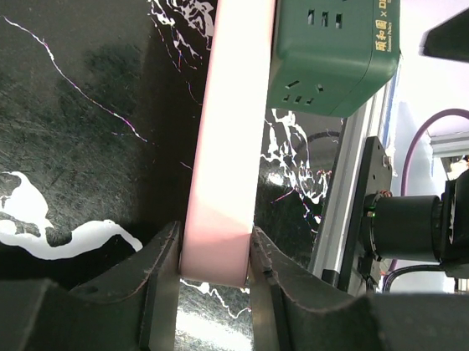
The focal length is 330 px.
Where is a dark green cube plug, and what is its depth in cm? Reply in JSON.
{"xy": [336, 48], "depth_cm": 14.2}
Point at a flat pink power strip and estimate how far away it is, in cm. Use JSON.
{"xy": [227, 157], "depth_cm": 13.6}
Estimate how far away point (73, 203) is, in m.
0.127
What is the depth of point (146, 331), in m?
0.073
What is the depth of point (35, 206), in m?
0.117
